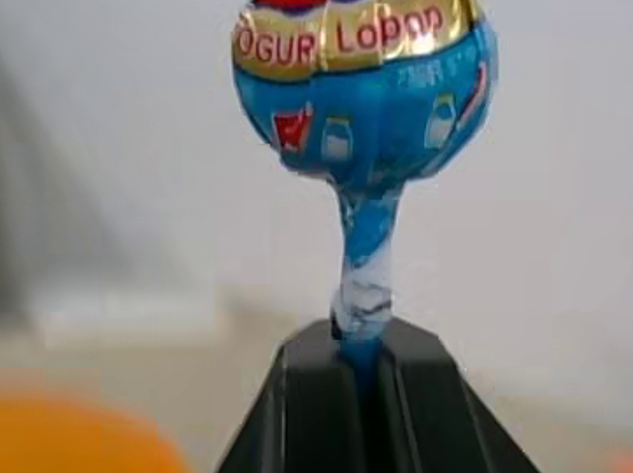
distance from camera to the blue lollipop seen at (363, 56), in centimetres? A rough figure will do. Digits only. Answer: 8
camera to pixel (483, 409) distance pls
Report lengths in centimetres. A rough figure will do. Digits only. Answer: 7
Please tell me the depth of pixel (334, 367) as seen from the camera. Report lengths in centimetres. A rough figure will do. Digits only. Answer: 8
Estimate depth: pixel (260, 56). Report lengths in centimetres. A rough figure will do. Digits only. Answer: 9
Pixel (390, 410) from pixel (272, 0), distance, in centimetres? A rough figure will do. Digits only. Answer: 5
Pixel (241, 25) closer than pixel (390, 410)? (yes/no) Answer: No
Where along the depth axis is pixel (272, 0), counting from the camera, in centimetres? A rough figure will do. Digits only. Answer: 9
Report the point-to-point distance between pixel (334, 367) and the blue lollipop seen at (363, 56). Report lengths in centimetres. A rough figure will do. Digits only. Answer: 4
